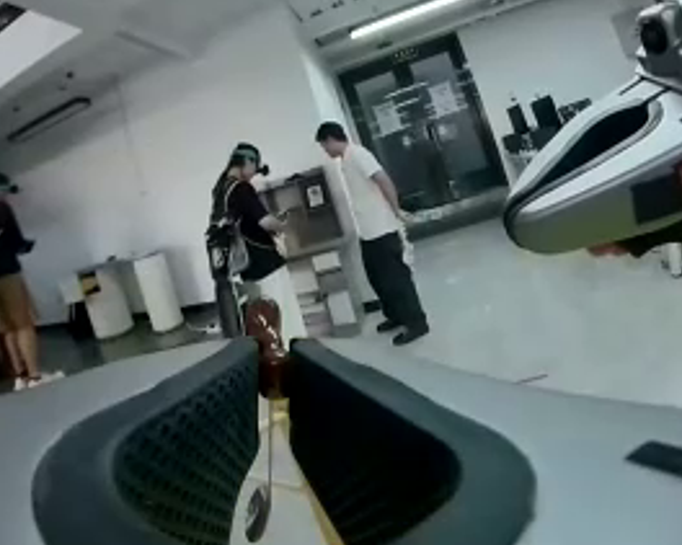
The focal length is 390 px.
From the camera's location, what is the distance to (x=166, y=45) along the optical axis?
2.559m

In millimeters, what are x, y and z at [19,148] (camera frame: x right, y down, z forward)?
(-3796, -1242, 3498)

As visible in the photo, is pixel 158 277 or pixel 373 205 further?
pixel 158 277

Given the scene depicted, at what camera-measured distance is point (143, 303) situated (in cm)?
388.7

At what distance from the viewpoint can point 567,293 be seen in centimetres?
260.9

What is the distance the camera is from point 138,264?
3.248m

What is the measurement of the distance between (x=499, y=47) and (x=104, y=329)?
567.1 cm

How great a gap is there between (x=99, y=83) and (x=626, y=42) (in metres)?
6.629

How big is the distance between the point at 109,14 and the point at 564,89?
5.232 metres

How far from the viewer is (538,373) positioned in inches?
78.30

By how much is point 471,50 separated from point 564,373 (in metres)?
4.187

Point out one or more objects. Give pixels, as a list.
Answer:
- spoon (254,510)

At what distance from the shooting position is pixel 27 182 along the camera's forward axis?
3.605 metres

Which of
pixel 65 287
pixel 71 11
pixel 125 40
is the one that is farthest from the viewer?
pixel 65 287

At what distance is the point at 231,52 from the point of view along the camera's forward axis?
299.4 centimetres

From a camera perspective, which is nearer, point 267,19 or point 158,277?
point 267,19

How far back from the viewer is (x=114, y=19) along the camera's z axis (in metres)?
1.919

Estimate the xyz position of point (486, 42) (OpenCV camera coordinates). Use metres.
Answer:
(2.007, -2.813, 4.370)
